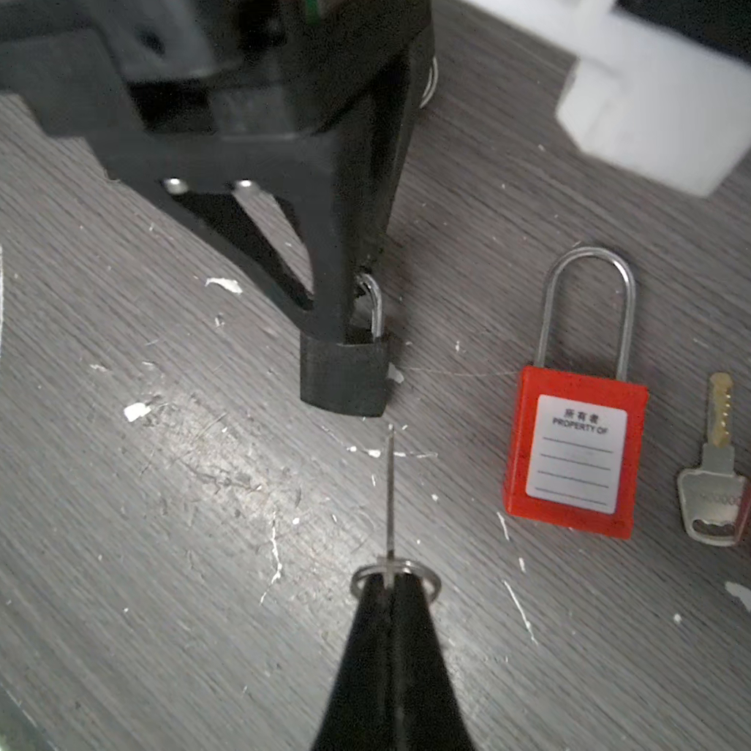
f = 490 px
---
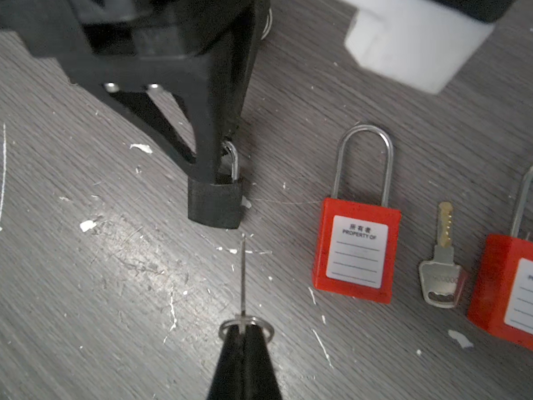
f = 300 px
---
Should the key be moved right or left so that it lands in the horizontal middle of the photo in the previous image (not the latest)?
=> left
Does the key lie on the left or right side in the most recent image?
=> right
